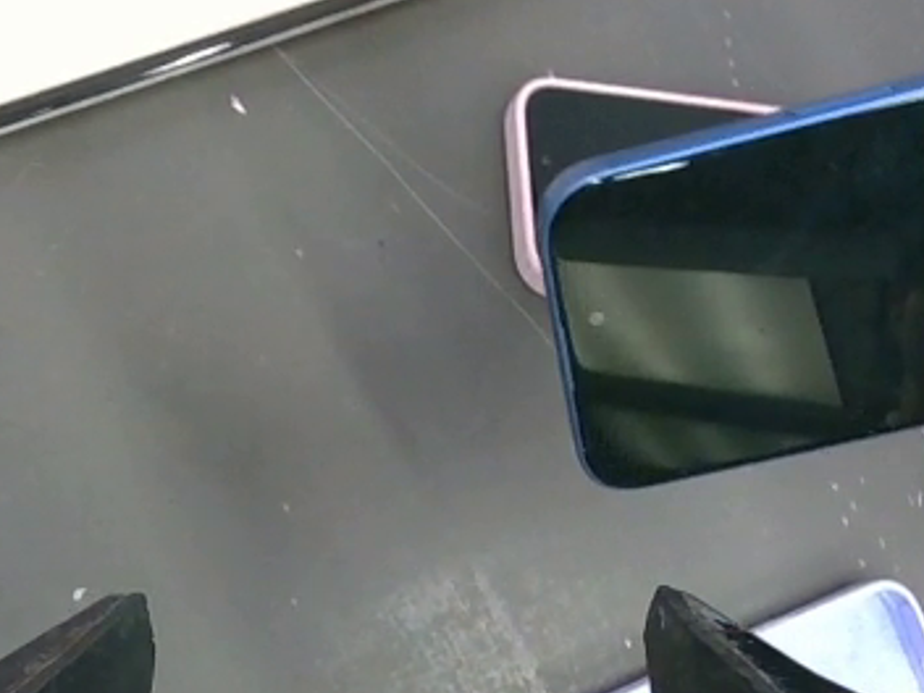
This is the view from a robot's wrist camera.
### Relative to my fingertips, how far to the side is the phone near (560,119)? [centimetres]
Right: 5.4 cm.

### How far must the jaws travel forward to reach the level of the phone near (560,119)? [centimetres]
23.6 cm.

